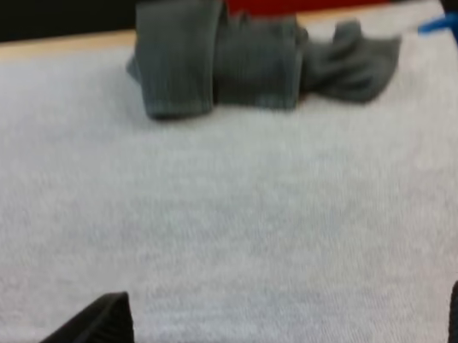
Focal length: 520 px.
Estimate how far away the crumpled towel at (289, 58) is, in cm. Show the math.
True size ≈ 28.0 cm
Endpoints: (132, 58), (397, 58)
Size in the image = 397 − 132 = 265 px
Depth = focal length × true size ÷ size in the image = 520 × 28.0 ÷ 265 = 54.9 cm
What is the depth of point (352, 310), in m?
0.357
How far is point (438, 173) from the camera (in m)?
0.438
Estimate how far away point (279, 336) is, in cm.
35.1
